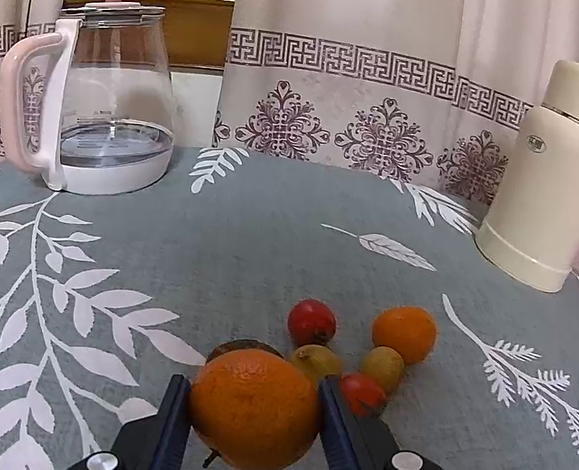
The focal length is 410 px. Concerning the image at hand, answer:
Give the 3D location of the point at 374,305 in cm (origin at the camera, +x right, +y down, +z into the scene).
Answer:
(6.1, 4.9, 28.4)

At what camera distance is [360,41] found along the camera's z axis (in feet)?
1.725

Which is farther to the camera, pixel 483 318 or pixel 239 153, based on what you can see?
pixel 239 153

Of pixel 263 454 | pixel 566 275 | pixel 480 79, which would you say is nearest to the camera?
pixel 263 454

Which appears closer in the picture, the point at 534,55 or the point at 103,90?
the point at 103,90

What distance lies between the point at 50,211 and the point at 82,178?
54 millimetres

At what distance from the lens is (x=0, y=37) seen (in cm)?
42.1

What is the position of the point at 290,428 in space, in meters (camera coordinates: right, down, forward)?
(0.001, 0.051, 0.099)

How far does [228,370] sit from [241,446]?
0.070ft

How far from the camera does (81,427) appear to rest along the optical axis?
152 mm

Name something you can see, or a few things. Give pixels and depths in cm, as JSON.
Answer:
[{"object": "cream thermos", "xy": [553, 177], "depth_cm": 34.9}, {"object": "pink handle", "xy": [16, 111], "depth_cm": 28.1}, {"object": "grey leaf-print tablecloth", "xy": [98, 250], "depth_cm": 27.6}]

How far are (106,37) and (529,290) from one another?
48.7cm

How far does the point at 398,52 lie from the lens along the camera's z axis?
0.525 meters

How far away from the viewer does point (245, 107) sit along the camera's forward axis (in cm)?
52.4

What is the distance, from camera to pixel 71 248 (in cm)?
27.2

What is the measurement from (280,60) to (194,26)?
141 millimetres

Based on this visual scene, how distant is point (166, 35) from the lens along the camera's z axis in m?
0.532

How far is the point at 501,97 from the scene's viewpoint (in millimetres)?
565
